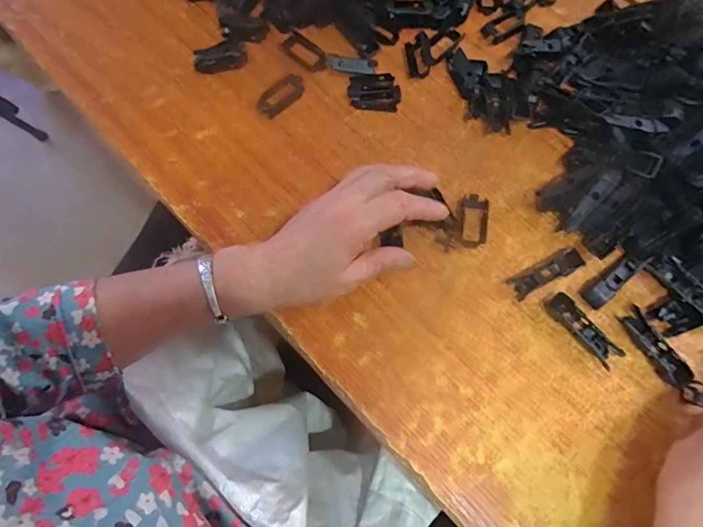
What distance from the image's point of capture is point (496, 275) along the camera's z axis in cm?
39.8

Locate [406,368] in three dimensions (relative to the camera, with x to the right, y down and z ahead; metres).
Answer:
(0.044, 0.085, 0.372)

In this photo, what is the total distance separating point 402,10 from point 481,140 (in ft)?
0.52

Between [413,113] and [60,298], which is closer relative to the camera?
[60,298]

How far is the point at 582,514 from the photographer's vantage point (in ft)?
1.11

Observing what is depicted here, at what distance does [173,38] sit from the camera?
0.47m

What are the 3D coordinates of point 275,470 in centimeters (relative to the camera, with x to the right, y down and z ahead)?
(-6.9, 18.5, 40.8)

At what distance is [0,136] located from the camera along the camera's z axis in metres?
1.09

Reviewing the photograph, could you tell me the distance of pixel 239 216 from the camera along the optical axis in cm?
40.6

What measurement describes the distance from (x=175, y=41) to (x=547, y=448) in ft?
1.69

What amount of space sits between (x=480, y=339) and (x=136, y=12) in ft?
1.59

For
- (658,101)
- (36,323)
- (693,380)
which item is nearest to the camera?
(36,323)

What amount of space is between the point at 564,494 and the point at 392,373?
15.1cm

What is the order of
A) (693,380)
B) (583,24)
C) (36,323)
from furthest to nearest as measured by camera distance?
(583,24) > (693,380) > (36,323)

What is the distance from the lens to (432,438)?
1.154ft

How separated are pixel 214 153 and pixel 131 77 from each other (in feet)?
0.41

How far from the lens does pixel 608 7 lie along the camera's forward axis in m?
0.48

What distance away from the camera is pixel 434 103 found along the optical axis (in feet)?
1.50

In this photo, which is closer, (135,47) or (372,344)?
(372,344)

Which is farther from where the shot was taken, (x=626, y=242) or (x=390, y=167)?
(x=626, y=242)

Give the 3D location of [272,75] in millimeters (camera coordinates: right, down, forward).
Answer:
(-81, -193, 468)

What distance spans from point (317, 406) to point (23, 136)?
106.2cm

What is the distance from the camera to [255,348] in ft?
2.43
